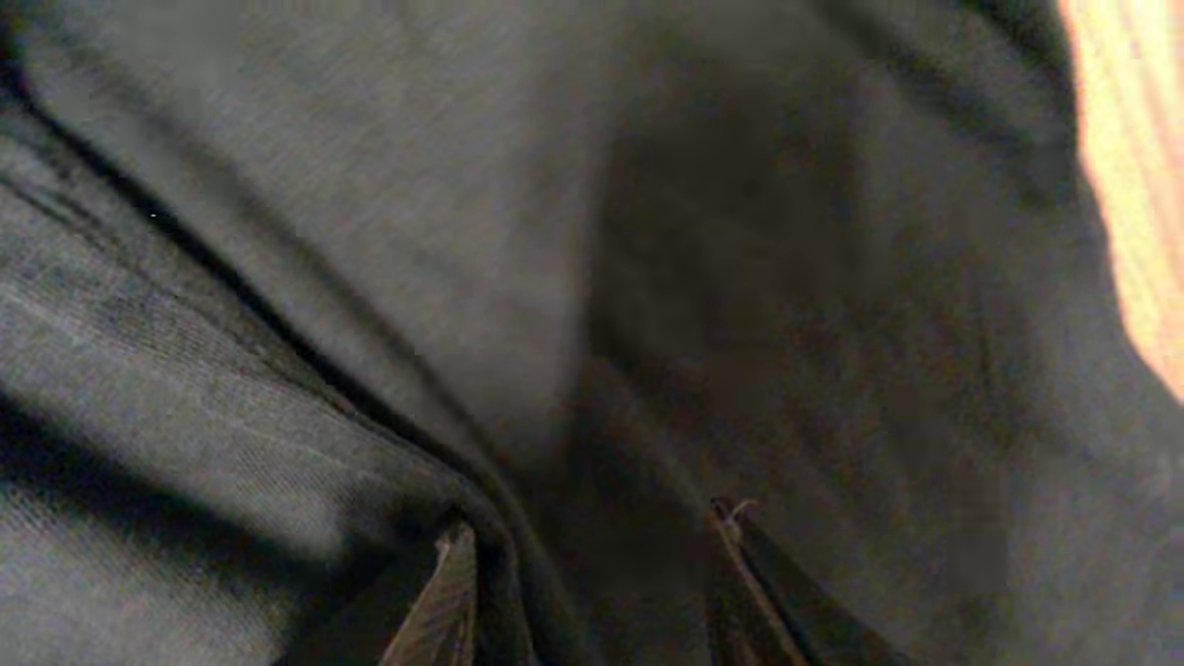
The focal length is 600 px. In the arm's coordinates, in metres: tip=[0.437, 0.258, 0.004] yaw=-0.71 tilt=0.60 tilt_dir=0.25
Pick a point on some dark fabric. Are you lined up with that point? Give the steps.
Dark fabric: pixel (548, 267)
Going straight down, the gripper lands at: (561, 531)
Error right in the picture ≈ -0.003 m
Error up in the picture ≈ 0.046 m
Picture right, in the arm's axes = (cos(yaw), sin(yaw)) = (cos(-0.71), sin(-0.71)) = (0.758, -0.652)
Picture up, in the arm's axes = (-sin(yaw), cos(yaw)) = (0.652, 0.758)
Move = error right * picture right + error up * picture up = -0.003 * (0.758, -0.652) + 0.046 * (0.652, 0.758) = (0.028, 0.037) m
New position = tip + move = (0.437, 0.258) + (0.028, 0.037) = (0.465, 0.295) m
Distance to move = sqrt(0.028^2 + 0.037^2) = 0.046 m
Lined up (within 0.02 m)? 0.046 >= 0.02, so no
